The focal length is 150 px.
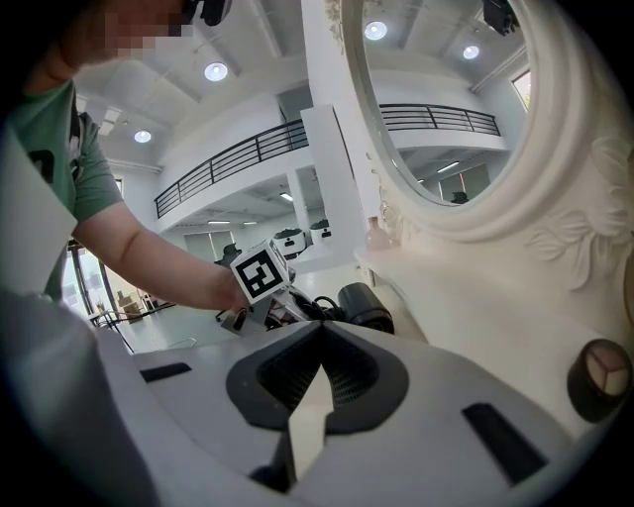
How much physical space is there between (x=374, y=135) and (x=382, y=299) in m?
0.474

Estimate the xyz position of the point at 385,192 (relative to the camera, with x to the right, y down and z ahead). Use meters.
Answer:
(0.201, -0.171, 0.413)

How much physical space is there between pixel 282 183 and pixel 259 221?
2.349 m

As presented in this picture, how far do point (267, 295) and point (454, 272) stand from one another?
11.34 inches

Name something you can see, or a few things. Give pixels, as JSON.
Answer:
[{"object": "hair dryer", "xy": [366, 306]}]

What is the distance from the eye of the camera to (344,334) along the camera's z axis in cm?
8.3

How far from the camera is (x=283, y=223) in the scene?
17.512ft

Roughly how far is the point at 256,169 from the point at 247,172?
256mm

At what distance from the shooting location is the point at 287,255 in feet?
8.320

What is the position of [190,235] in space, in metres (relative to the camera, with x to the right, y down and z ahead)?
(-5.453, -0.606, 5.208)

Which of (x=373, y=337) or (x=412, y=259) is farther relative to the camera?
(x=412, y=259)

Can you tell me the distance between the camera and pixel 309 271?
3.693ft

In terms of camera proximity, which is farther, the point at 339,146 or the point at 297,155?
the point at 297,155

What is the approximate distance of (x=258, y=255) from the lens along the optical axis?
200 millimetres

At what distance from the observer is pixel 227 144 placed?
3.219 meters

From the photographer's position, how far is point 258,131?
10.149 feet

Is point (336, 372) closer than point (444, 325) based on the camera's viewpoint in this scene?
Yes

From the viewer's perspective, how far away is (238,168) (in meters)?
3.336
